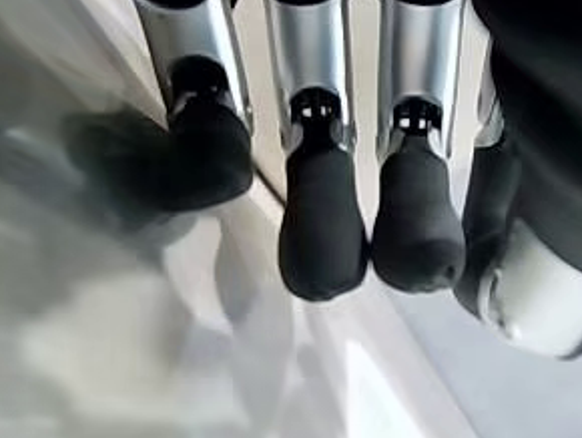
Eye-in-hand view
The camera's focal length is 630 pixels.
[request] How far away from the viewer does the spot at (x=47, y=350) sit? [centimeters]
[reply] I'd estimate 9.0 centimeters.
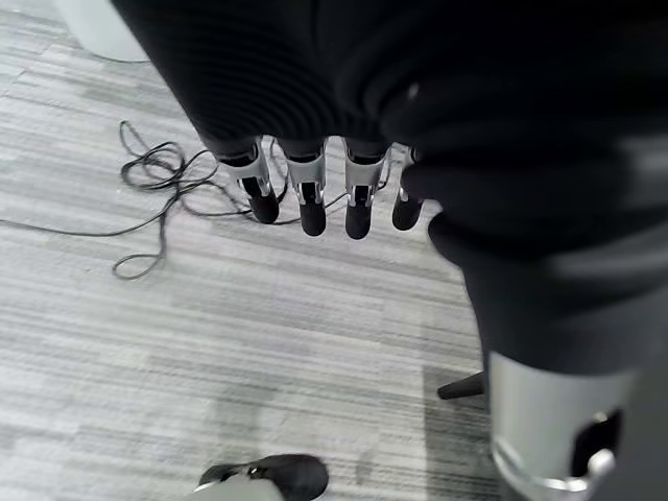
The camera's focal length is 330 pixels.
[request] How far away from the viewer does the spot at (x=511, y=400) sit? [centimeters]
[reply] I'd estimate 8.1 centimeters.
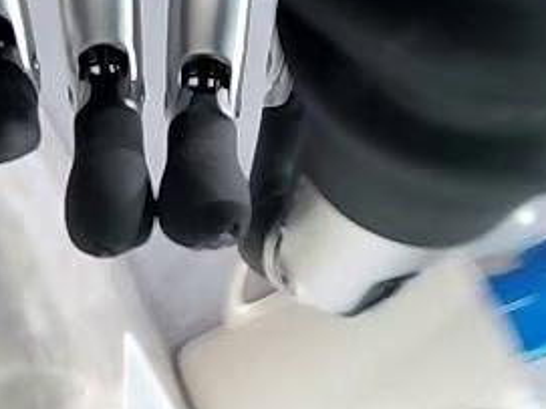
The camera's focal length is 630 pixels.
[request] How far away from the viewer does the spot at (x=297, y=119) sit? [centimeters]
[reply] I'd estimate 11.7 centimeters.
